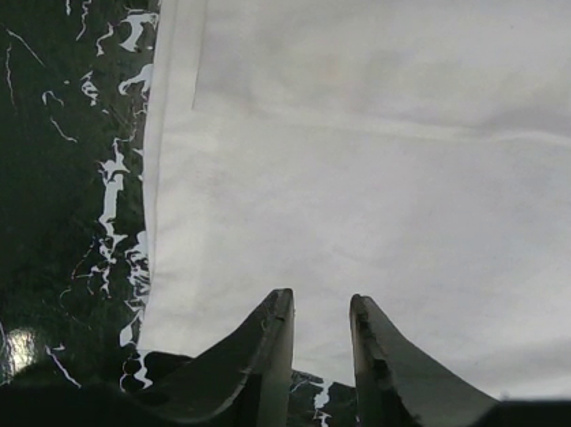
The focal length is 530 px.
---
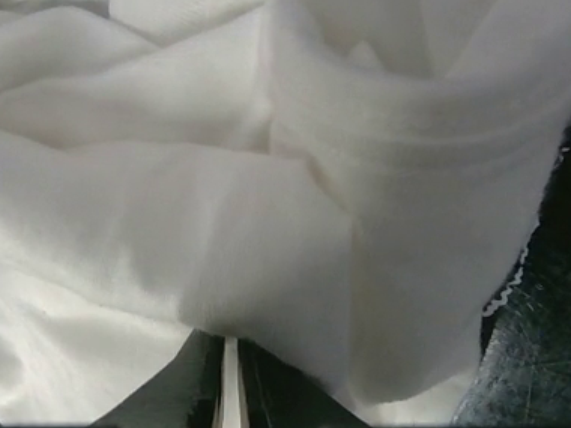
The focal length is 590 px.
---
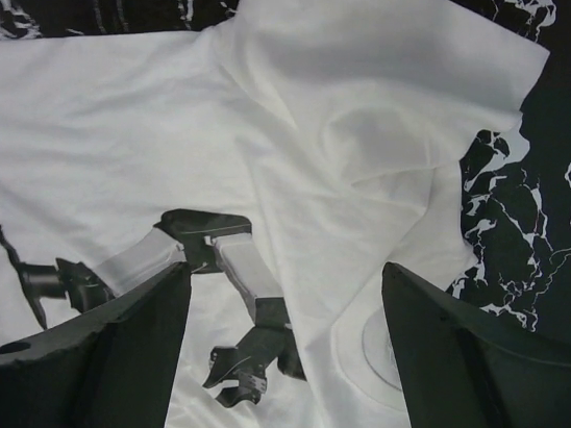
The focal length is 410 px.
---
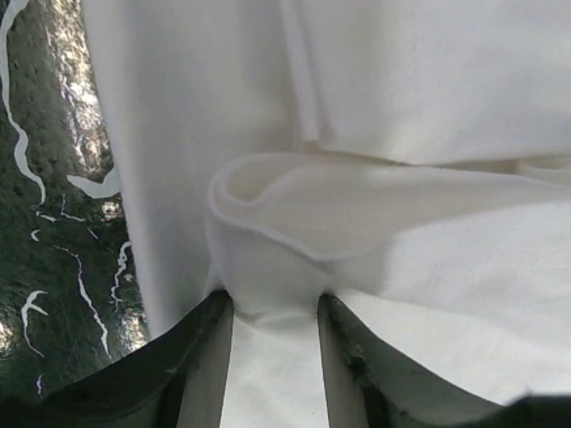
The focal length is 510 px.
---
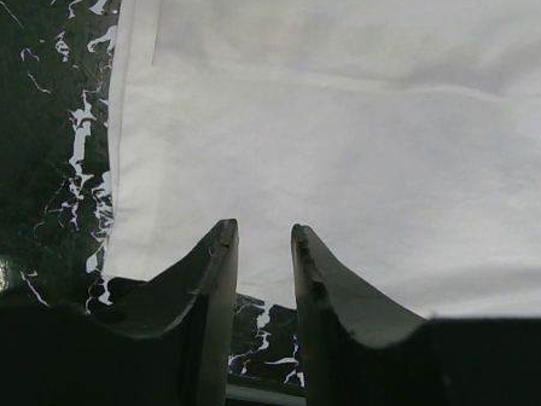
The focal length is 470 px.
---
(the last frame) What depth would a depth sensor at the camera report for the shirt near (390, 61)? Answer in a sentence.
That's 210 mm.
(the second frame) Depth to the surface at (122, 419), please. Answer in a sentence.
It's 79 mm away.
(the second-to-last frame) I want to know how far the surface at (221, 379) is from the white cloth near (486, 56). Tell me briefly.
About 106 mm apart.
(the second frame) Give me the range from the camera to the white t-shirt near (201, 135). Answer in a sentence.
It's 120 mm away.
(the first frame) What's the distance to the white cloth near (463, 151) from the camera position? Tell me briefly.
About 217 mm.
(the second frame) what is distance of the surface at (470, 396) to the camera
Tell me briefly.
Estimated at 135 mm.
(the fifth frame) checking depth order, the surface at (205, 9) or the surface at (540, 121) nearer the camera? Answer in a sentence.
The nearer one is the surface at (205, 9).
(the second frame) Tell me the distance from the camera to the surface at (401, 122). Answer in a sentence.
It's roughly 94 mm from the lens.
